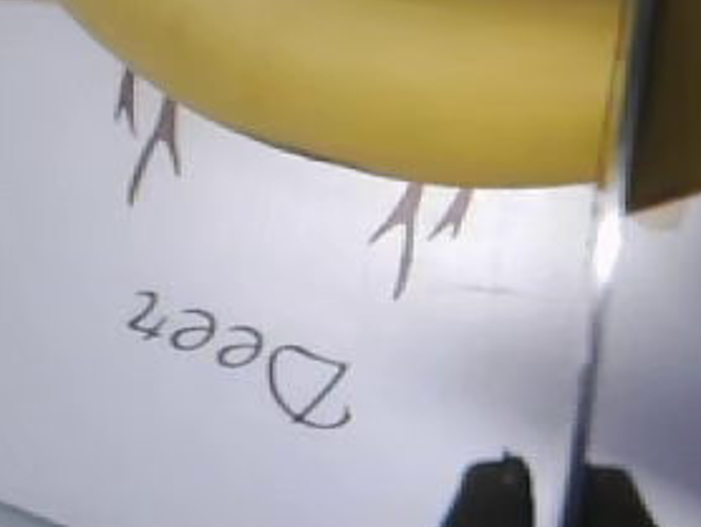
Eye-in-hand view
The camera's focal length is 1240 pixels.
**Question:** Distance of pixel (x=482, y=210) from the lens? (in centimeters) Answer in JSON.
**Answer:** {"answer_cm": 21.7}

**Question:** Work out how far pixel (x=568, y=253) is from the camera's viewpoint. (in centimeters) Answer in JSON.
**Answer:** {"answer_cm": 21.3}

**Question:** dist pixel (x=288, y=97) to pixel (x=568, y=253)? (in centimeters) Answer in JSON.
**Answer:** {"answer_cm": 5.6}

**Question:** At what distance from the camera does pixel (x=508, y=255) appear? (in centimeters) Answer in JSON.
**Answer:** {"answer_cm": 21.6}

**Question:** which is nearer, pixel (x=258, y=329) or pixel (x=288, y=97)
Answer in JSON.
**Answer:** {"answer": "pixel (x=288, y=97)"}

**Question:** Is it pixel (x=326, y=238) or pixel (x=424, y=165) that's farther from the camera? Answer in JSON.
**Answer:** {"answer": "pixel (x=326, y=238)"}

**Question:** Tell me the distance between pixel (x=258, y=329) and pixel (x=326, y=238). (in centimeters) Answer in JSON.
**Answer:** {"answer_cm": 2.2}

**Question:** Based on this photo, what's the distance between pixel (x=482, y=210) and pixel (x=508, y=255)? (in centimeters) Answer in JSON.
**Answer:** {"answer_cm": 0.9}

